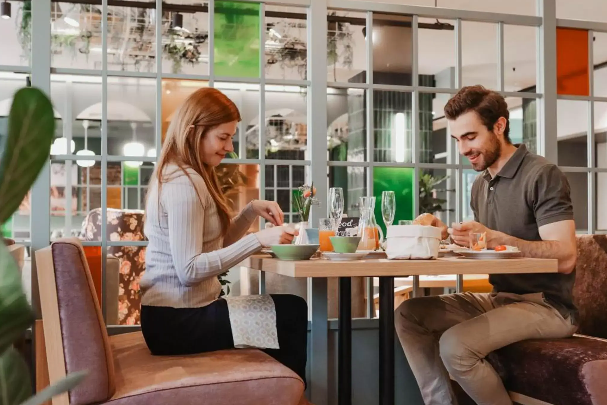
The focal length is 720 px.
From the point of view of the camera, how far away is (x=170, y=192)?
221 cm

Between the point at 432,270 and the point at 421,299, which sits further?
the point at 421,299

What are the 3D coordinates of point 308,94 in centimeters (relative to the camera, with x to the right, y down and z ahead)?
(2, -45, 304)

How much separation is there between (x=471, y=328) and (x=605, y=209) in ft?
30.5

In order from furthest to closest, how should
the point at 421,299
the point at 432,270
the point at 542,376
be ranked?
the point at 421,299
the point at 542,376
the point at 432,270

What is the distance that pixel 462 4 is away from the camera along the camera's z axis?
6900 mm

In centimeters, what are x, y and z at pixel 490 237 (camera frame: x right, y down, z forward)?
(63, 12, 240)

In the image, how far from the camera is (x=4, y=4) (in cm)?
515

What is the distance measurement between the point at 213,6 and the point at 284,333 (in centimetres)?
139

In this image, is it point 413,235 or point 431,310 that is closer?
point 413,235

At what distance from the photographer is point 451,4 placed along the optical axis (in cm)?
695

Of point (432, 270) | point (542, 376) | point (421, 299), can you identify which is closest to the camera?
point (432, 270)

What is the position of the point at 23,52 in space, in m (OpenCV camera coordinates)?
(-1.14, -0.61, 3.02)

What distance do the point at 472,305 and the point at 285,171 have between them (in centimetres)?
95

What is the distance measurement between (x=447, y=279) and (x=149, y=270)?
1582mm

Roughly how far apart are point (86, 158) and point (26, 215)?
41cm

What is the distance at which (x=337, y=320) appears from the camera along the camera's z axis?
302 centimetres

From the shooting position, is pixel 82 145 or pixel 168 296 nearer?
pixel 168 296

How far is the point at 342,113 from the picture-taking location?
10.3 ft

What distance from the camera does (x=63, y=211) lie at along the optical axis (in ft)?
9.35

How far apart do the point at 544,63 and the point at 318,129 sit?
3.80 ft

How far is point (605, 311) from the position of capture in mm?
2769

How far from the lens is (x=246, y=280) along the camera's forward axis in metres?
3.16
